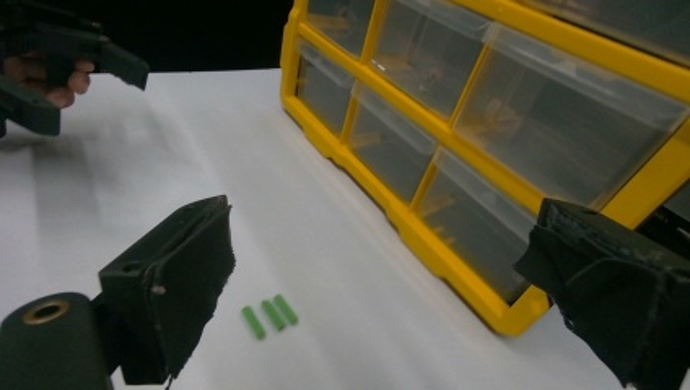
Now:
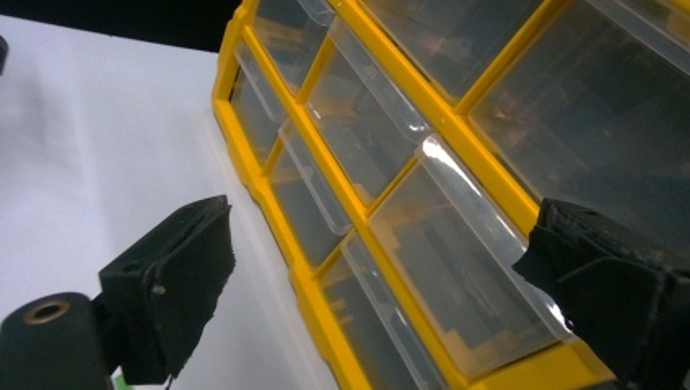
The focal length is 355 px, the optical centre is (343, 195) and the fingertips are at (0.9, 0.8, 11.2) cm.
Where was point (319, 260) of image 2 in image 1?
[413, 191]
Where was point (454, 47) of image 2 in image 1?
out of view
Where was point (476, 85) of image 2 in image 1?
out of view
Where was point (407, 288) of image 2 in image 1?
[504, 170]
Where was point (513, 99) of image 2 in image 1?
out of view
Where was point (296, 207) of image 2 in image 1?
[380, 156]
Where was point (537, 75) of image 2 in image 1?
out of view
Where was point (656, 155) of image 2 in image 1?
out of view
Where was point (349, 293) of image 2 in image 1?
[445, 219]
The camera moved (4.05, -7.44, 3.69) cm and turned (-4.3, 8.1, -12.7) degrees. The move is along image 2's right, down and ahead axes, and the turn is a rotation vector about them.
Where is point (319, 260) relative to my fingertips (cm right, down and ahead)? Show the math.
Match in image 1: (413, 191)
Lens distortion: small
With the camera's turn undone = (413, 191) rotated by (4.3, -8.1, 12.7) degrees = (365, 175)
Disparity in y = 175 - 260 = -85 px
Pixels from centre = 175 - 195 = -20 px
Depth = (focal length · move down - pixels from centre · move ahead) / disparity = (355 · (-7.44) - (-20) · 3.69) / (-85) = (-2641.2 - (-73.8)) / (-85) = -2567.4 / (-85) = 30.2 cm
Right of the camera = (x - centre x) · depth / focal length = (319 - 343) · 30.2 / 355 = -2.0 cm
Down from the camera = (y - centre y) · depth / focal length = (260 - 195) · 30.2 / 355 = 5.5 cm
Offset = (right, down, depth) - fingertips = (-2.0, 5.5, 30.2) - (0.9, 0.8, 11.2) = (-2.9, 4.7, 19.0) cm
Is that point where the fingertips would close? no
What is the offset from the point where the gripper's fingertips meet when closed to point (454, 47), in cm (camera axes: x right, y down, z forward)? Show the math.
Match in image 1: out of view, so can't triangulate
Depth by eye ≈ 19.7 cm
Right of the camera = (x - centre x) · depth / focal length = (454 - 343) · 19.7 / 355 = 6.2 cm
Down from the camera = (y - centre y) · depth / focal length = (47 - 195) · 19.7 / 355 = -8.2 cm
Offset = (right, down, depth) - fingertips = (6.2, -8.2, 19.7) - (0.9, 0.8, 11.2) = (5.3, -9.0, 8.5) cm
Is that point where the fingertips would close? no
